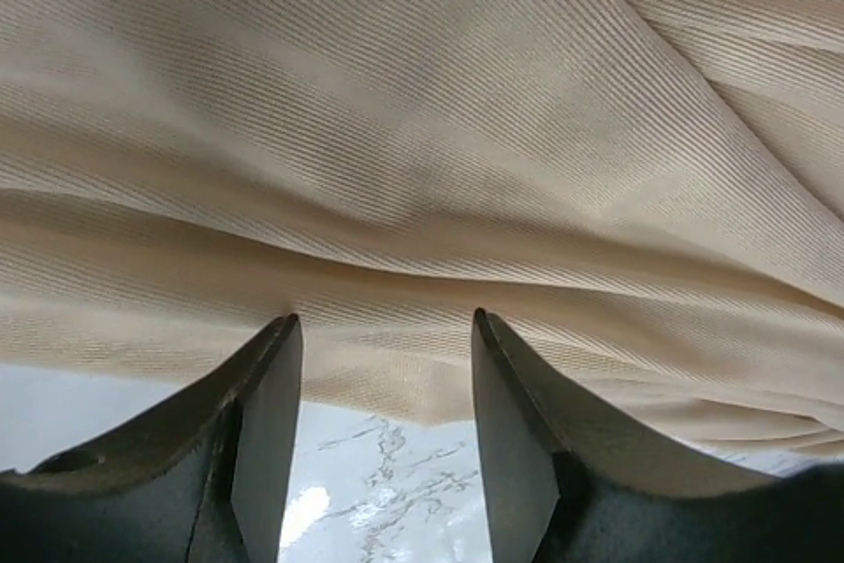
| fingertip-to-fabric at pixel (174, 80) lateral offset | 3.7 centimeters left. |
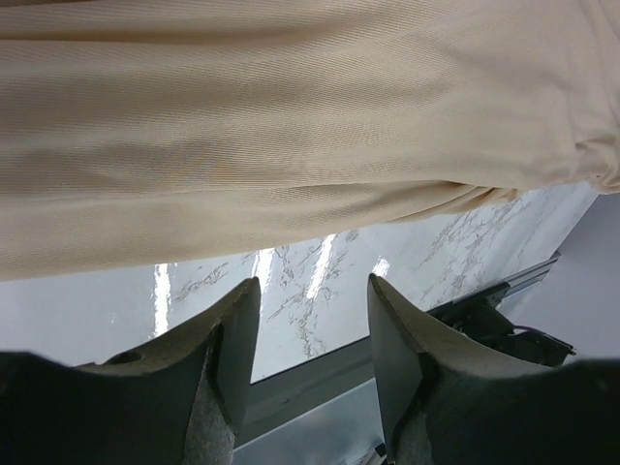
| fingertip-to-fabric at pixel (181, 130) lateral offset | 5.3 centimeters left. |
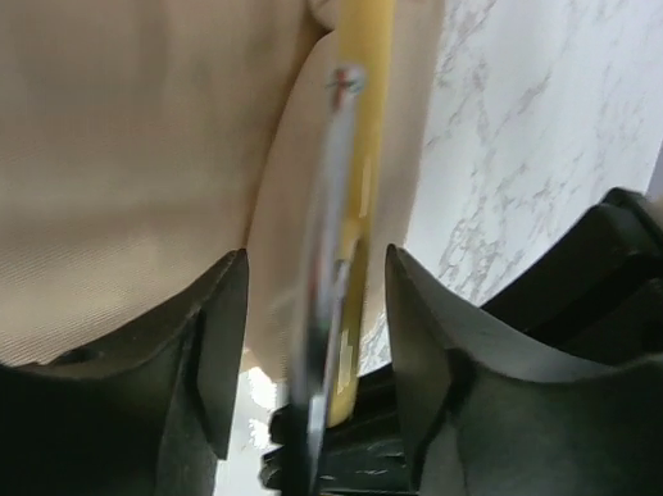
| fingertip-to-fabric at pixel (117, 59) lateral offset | 6.4 centimeters left. |
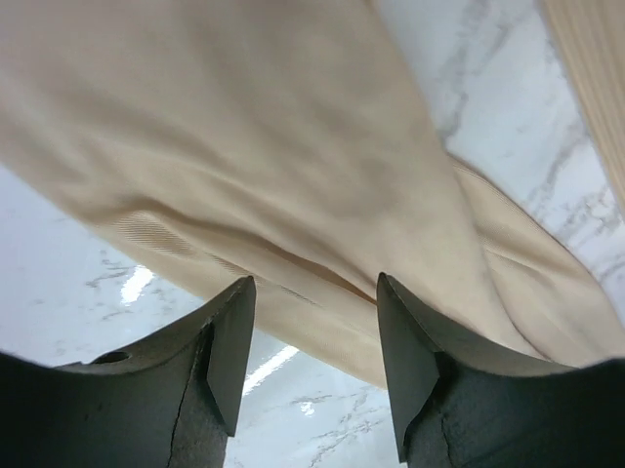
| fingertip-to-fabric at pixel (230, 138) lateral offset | 3.8 centimeters left. |
